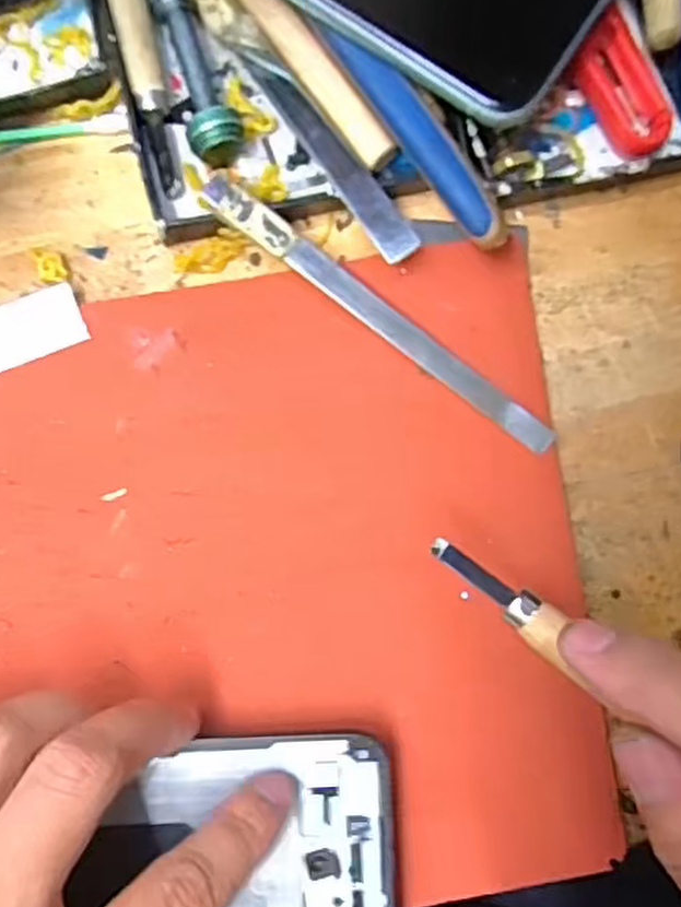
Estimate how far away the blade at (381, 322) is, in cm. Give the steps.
Endpoints: (202, 179), (549, 451)
Physical size ≈ 13.6 cm
Apparent size = √((549 - 202)² + (451 - 179)²) = 441 px
Focal length ≈ 780 px
Distance from the camera = focal length · physical size / apparent size = 780 · 13.6 / 441 = 24.1 cm
